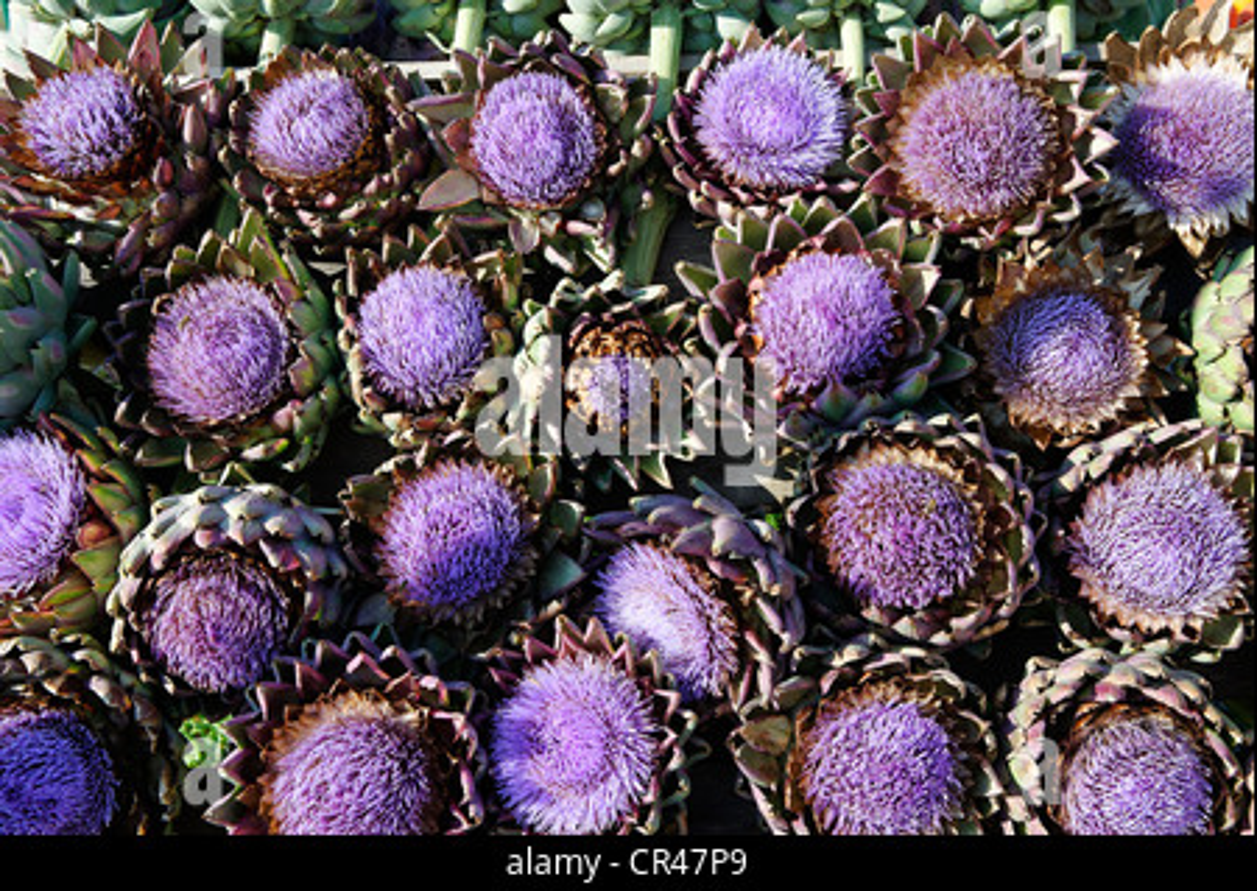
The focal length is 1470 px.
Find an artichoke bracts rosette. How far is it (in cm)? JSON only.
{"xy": [356, 747], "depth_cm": 64.1}
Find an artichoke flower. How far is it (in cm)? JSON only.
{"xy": [831, 311], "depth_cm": 67.0}
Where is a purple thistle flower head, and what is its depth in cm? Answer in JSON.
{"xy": [574, 747], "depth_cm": 64.3}
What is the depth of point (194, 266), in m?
0.713
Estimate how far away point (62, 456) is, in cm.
68.6
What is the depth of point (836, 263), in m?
0.680
